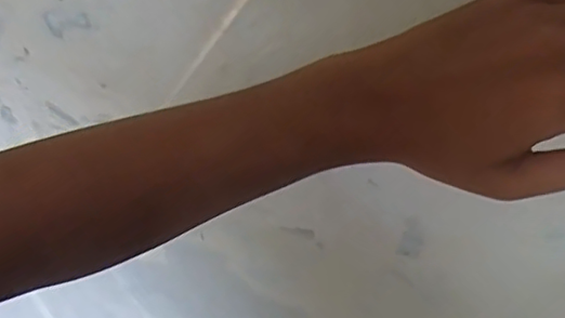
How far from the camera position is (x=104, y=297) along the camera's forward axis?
0.795 m

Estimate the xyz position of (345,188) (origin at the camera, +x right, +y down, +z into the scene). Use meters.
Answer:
(0.049, 0.024, 0.492)

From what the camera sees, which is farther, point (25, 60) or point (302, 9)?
point (25, 60)

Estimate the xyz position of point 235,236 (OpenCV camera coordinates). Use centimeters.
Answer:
(-4.3, 7.2, 59.0)

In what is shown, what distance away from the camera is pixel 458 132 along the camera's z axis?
28.1 cm

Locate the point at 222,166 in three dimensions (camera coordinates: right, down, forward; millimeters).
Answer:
(-29, 4, 311)

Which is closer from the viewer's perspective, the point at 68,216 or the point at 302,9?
the point at 68,216

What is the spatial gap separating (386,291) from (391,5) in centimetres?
26.5

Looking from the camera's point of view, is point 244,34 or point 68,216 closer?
point 68,216

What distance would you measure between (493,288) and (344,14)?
0.251 meters

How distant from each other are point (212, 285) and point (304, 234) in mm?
161

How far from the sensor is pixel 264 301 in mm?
637

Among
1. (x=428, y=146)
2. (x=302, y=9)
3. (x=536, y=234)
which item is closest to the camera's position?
(x=428, y=146)

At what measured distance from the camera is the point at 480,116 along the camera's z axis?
277 mm

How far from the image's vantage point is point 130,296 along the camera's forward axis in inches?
29.94

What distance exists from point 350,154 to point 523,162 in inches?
3.02

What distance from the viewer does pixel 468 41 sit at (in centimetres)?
28.2

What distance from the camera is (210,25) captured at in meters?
0.444

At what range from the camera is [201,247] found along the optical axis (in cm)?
62.2

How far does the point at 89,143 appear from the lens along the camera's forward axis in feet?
1.051

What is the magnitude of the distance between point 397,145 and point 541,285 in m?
0.254

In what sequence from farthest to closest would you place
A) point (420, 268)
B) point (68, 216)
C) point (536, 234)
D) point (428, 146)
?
point (420, 268), point (536, 234), point (68, 216), point (428, 146)

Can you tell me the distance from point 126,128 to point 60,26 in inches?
8.84
